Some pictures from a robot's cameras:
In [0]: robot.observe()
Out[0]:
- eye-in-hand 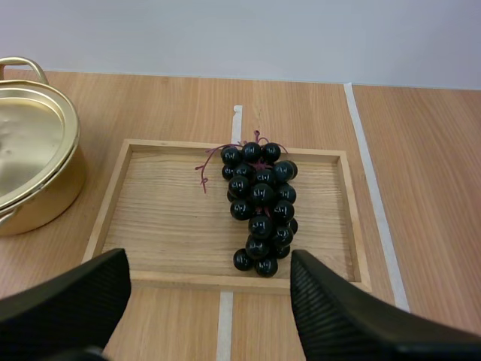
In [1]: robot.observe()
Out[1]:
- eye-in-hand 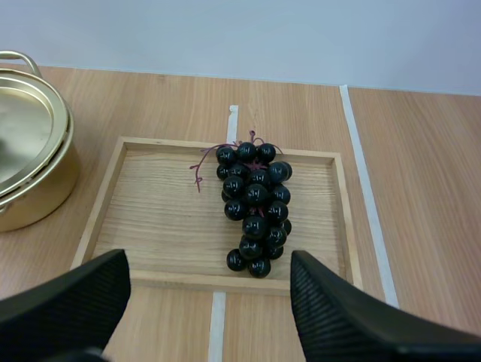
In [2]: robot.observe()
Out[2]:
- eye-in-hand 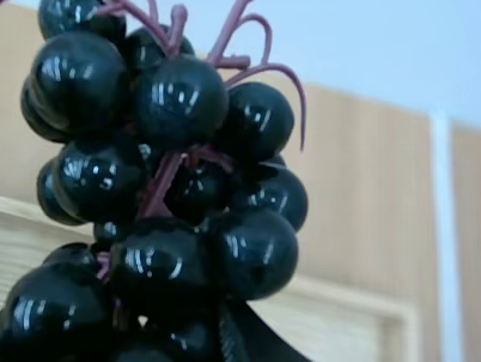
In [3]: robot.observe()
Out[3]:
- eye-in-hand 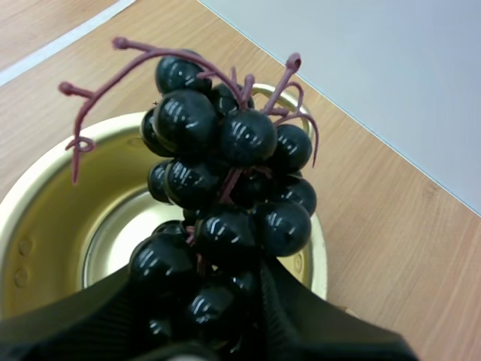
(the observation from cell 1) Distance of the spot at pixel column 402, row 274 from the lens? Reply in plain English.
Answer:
The z-distance from the camera to the spot at pixel column 402, row 274 is 29.2 centimeters.
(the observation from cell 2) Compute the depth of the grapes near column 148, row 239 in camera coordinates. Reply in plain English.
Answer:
The camera is separated from the grapes near column 148, row 239 by 9.8 centimeters.
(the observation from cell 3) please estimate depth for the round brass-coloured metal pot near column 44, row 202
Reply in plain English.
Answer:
The distance between the lens and the round brass-coloured metal pot near column 44, row 202 is 14.9 centimeters.
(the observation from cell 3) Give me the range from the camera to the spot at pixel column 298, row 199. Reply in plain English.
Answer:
In camera coordinates, the spot at pixel column 298, row 199 has a depth of 11.2 centimeters.
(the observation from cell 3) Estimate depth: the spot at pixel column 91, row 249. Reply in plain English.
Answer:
The spot at pixel column 91, row 249 lies at roughly 19.3 centimeters from the camera.
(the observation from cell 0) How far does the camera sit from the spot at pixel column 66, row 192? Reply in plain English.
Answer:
The camera's distance to the spot at pixel column 66, row 192 comes out to 29.6 centimeters.
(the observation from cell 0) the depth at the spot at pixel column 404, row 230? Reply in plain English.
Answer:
The camera sees the spot at pixel column 404, row 230 at a depth of 31.2 centimeters.
